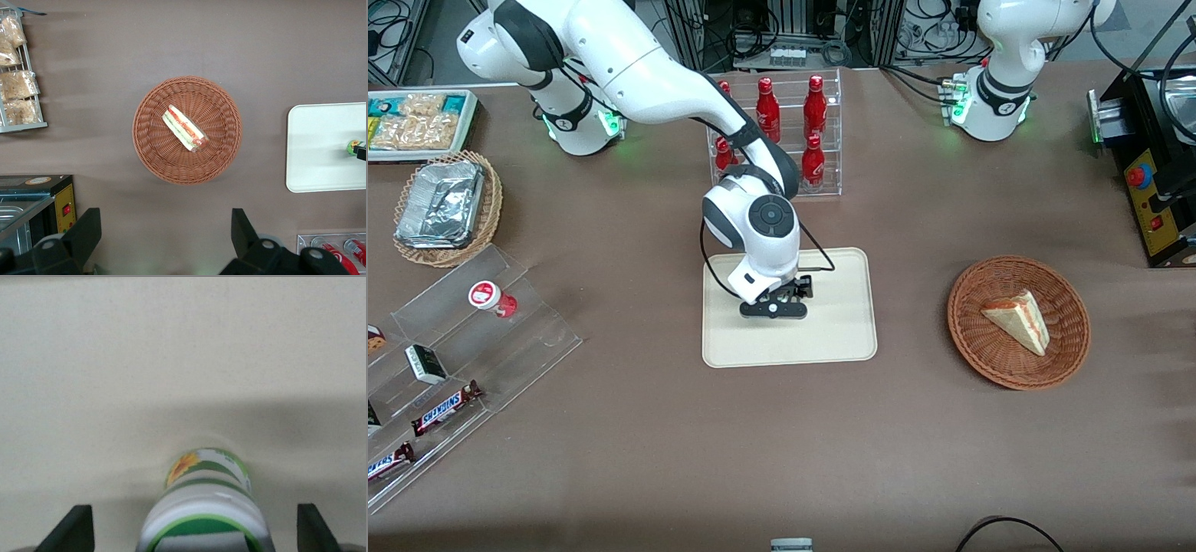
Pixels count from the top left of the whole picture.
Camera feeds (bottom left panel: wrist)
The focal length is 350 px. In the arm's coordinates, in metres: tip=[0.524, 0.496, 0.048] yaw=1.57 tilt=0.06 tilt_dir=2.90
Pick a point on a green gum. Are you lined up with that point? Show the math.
Green gum: pixel (204, 545)
Going straight down, the gripper lands at: (197, 507)
Offset right in the picture ≈ 0.005 m
Offset up in the picture ≈ -0.001 m
Picture right, in the arm's axes = (cos(yaw), sin(yaw)) = (cos(1.57), sin(1.57)) = (0.001, 1.000)
Picture up, in the arm's axes = (-sin(yaw), cos(yaw)) = (-1.000, 0.001)
Move = offset right × picture right + offset up × picture up = 0.005 × (0.001, 1.000) + (-0.001) × (-1.000, 0.001) = (0.001, 0.005) m
New position = tip + move = (0.524, 0.496) + (0.001, 0.005) = (0.525, 0.501) m
Length of the move = √(0.001² + 0.005²) = 0.005 m
Lined up (within 0.02 m)? 0.005 < 0.02, so yes
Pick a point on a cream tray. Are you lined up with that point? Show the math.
Cream tray: pixel (197, 333)
Going straight down, the gripper lands at: (197, 507)
Offset right in the picture ≈ 0.000 m
Offset up in the picture ≈ 0.081 m
Picture right, in the arm's axes = (cos(yaw), sin(yaw)) = (cos(1.57), sin(1.57)) = (0.001, 1.000)
Picture up, in the arm's axes = (-sin(yaw), cos(yaw)) = (-1.000, 0.001)
Move = offset right × picture right + offset up × picture up = 0.000 × (0.001, 1.000) + 0.081 × (-1.000, 0.001) = (-0.081, 0.000) m
New position = tip + move = (0.524, 0.496) + (-0.081, 0.000) = (0.443, 0.496) m
Length of the move = √((-0.081)² + 0.000²) = 0.081 m
Lined up (within 0.02 m)? 0.081 ≥ 0.02, so no
